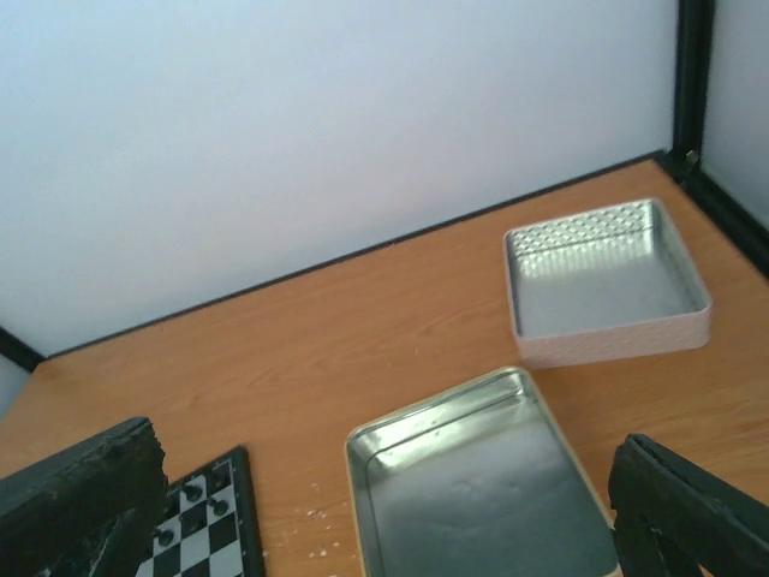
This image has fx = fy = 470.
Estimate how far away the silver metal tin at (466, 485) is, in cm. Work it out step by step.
True span: about 19.3 cm
Endpoints: (354, 502), (580, 468)
Span in pixels = sqrt((580 - 354)^2 + (502 - 468)^2) = 229 px
Depth = focal length * true span / span in pixels = 470 * 19.3 / 229 = 39.6 cm
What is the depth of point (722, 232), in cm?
54.2
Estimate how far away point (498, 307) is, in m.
0.56
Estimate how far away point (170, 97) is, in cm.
59.4
